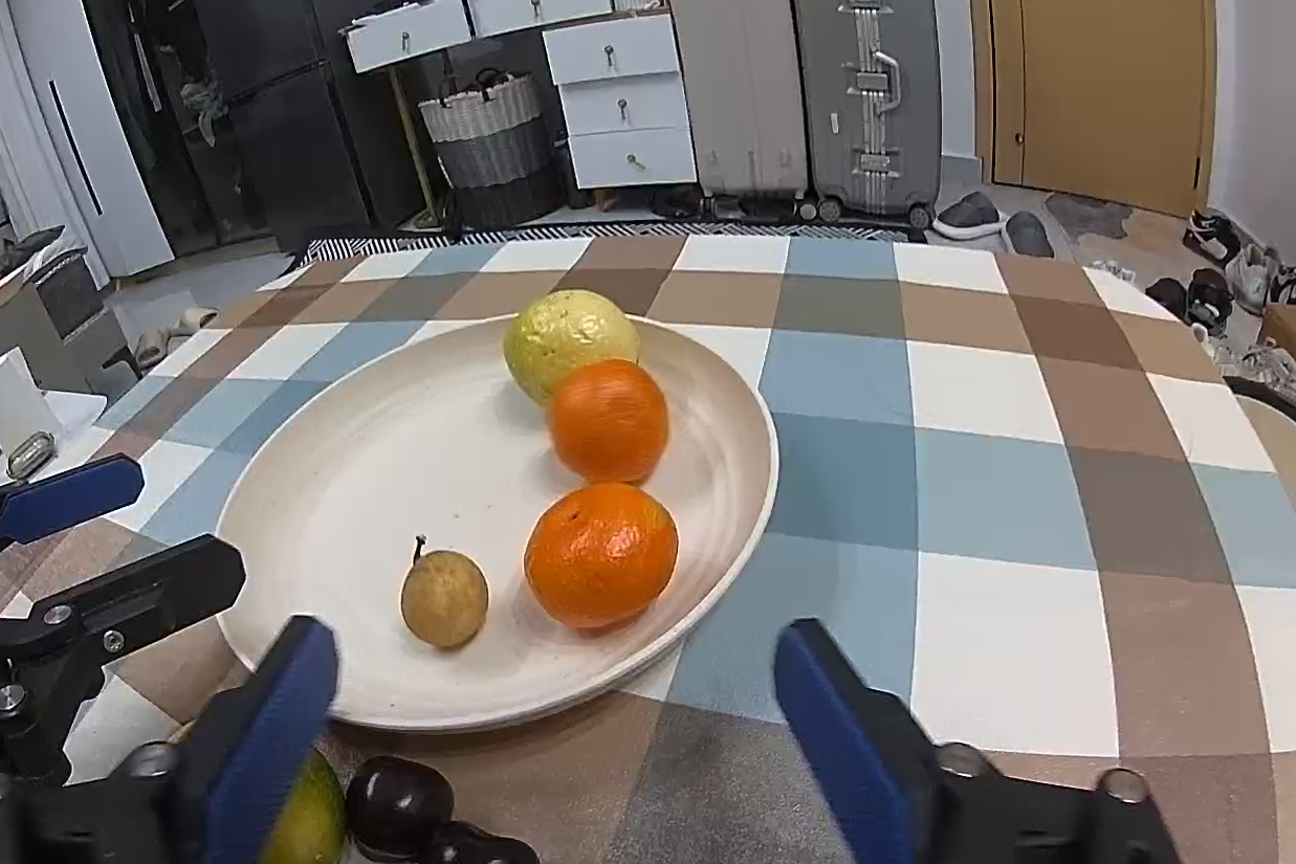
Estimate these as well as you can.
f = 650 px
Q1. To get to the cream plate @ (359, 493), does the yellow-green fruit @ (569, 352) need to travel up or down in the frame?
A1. Down

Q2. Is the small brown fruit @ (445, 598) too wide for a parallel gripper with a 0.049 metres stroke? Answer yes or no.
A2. No

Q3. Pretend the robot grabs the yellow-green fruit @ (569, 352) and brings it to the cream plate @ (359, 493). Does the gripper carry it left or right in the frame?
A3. Left

